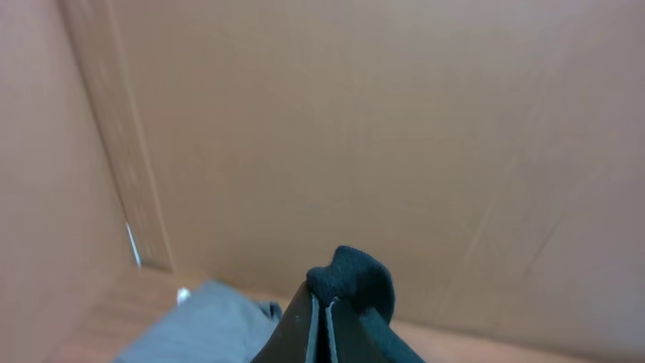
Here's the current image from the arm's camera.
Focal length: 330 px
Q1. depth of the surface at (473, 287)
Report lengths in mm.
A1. approximately 712 millimetres

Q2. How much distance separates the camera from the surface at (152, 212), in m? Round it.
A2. approximately 0.75 metres

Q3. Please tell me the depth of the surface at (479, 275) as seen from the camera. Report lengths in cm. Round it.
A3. approximately 69 centimetres

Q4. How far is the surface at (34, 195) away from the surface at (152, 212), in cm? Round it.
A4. approximately 22 centimetres

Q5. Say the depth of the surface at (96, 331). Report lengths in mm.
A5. approximately 695 millimetres

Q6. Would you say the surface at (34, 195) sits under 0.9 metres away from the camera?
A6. yes

